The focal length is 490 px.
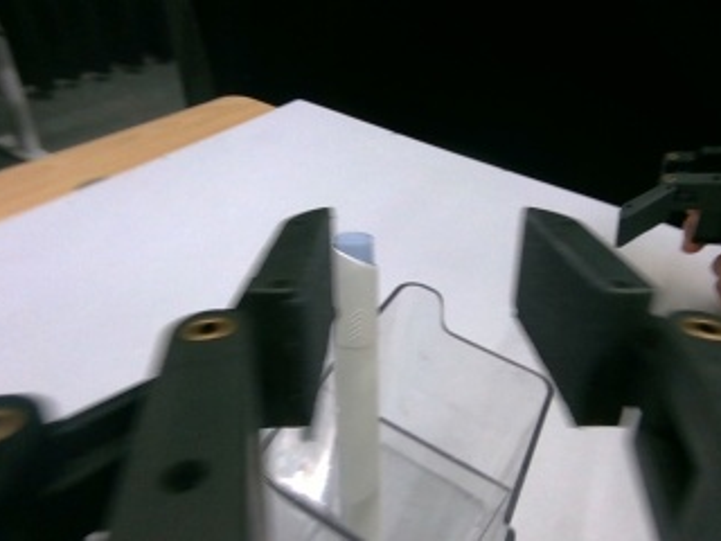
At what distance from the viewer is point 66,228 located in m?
0.35

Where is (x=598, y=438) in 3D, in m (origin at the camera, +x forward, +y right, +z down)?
(0.251, 0.127, 0.089)

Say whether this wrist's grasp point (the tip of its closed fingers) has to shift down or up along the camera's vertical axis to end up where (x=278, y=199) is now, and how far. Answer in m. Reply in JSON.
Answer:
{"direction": "up", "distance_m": 0.065}

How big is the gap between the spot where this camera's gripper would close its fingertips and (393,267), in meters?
0.24

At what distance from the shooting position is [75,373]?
25.6 cm

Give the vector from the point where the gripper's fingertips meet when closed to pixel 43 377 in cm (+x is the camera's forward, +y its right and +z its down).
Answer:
(14.0, -17.5, 4.7)

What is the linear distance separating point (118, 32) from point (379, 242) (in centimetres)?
227.0

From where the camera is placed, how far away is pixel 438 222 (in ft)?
1.34

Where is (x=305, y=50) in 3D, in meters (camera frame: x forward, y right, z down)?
(0.909, -0.101, -0.408)

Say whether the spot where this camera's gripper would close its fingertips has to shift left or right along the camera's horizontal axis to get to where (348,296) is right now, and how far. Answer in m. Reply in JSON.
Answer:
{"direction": "left", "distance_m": 0.021}

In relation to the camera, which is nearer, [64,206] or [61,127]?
[64,206]

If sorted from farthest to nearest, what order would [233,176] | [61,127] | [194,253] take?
[61,127] → [233,176] → [194,253]

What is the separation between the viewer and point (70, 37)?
1.95 metres

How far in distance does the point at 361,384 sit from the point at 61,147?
185.6 centimetres

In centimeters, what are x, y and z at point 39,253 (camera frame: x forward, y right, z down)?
(32.7, -20.7, -1.1)

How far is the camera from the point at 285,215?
0.39m

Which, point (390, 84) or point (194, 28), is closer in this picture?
point (390, 84)

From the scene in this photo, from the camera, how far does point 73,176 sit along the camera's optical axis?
43.0 centimetres

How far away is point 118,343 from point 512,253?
28.3 cm

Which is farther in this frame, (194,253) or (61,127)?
(61,127)

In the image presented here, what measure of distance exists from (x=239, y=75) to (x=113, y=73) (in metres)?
1.52

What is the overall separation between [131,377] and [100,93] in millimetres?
2228

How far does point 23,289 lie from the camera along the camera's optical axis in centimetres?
30.0

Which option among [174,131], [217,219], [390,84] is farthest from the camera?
[390,84]

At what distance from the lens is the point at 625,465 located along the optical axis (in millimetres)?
239

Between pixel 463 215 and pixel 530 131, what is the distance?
1.128 feet

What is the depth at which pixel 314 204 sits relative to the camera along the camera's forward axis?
0.41 m
